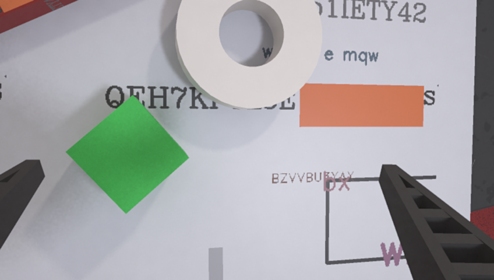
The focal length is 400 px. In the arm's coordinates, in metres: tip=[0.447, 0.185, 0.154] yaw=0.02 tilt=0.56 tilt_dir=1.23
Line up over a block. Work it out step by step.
Block: at (128, 154)
Where the gripper would land: (184, 143)
Gap right in the picture ≈ -0.025 m
Gap up in the picture ≈ -0.002 m
Picture right, in the arm's axes = (cos(yaw), sin(yaw)) = (cos(0.02), sin(0.02)) = (1.000, 0.020)
Picture up, in the arm's axes = (-sin(yaw), cos(yaw)) = (-0.020, 1.000)
Move = gap right · picture right + gap up · picture up = -0.025 · (1.000, 0.020) + (-0.002) · (-0.020, 1.000) = (-0.025, -0.003) m
New position = tip + move = (0.447, 0.185) + (-0.025, -0.003) = (0.422, 0.182) m
Length of the move = √((-0.025)² + (-0.003)²) = 0.025 m
Lined up before moving (within 0.02 m)? 0.025 ≥ 0.02, so no
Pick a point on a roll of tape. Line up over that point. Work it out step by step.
Roll of tape: at (235, 77)
Where the gripper would land: (184, 143)
Gap right in the picture ≈ 0.023 m
Gap up in the picture ≈ 0.033 m
Picture right, in the arm's axes = (cos(yaw), sin(yaw)) = (cos(0.02), sin(0.02)) = (1.000, 0.020)
Picture up, in the arm's axes = (-sin(yaw), cos(yaw)) = (-0.020, 1.000)
Move = gap right · picture right + gap up · picture up = 0.023 · (1.000, 0.020) + 0.033 · (-0.020, 1.000) = (0.022, 0.033) m
New position = tip + move = (0.447, 0.185) + (0.022, 0.033) = (0.469, 0.218) m
Length of the move = √(0.022² + 0.033²) = 0.040 m
Lined up before moving (within 0.02 m)? 0.040 ≥ 0.02, so no
